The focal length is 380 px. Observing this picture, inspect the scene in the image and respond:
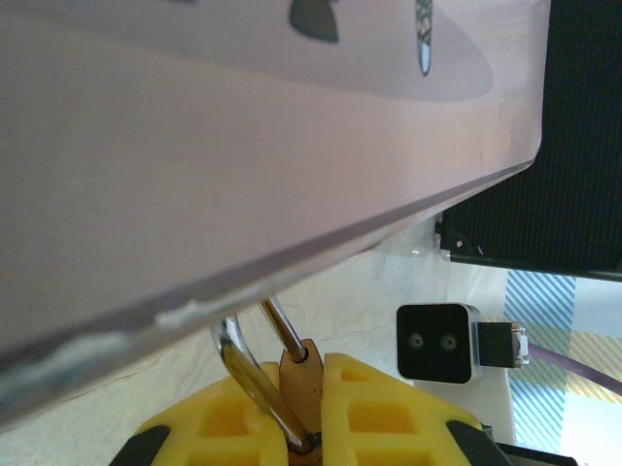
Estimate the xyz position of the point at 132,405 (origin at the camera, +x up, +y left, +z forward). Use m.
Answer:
(-0.057, 0.057, 0.125)

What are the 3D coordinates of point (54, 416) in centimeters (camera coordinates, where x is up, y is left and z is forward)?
(-5.0, 6.9, 10.4)

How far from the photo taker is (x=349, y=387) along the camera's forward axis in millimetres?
73

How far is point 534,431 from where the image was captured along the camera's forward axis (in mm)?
550

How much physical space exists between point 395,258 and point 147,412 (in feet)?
0.835

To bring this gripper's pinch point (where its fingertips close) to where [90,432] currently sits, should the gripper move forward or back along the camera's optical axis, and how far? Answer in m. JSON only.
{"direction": "forward", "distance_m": 0.020}

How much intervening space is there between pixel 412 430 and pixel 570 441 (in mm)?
641

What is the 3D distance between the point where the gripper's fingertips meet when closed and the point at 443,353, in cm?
13.6

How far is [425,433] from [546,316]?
1.990ft

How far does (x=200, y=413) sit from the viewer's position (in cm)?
6.5

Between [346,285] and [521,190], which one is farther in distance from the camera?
[521,190]

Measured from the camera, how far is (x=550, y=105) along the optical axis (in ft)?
1.259

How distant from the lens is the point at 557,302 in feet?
1.807

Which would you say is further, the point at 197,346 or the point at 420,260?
the point at 420,260

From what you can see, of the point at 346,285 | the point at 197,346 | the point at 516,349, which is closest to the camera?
the point at 197,346

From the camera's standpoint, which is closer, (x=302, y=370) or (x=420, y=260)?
(x=302, y=370)

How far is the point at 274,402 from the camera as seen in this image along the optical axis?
6.7cm

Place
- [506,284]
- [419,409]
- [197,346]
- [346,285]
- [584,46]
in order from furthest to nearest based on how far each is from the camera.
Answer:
[506,284] → [584,46] → [346,285] → [197,346] → [419,409]

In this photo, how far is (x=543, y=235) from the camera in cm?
39.5

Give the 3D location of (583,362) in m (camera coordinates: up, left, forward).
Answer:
(-0.180, -0.390, 0.529)

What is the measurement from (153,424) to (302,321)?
0.155 metres

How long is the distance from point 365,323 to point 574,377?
0.430 m

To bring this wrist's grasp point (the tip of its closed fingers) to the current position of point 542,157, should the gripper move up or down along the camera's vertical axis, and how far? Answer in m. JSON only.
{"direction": "up", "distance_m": 0.115}

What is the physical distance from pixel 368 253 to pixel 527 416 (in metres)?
0.464

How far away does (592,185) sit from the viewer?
0.370 metres

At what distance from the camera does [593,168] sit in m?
0.369

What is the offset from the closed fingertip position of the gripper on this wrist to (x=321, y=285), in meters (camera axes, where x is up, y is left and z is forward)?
(0.004, -0.009, 0.135)
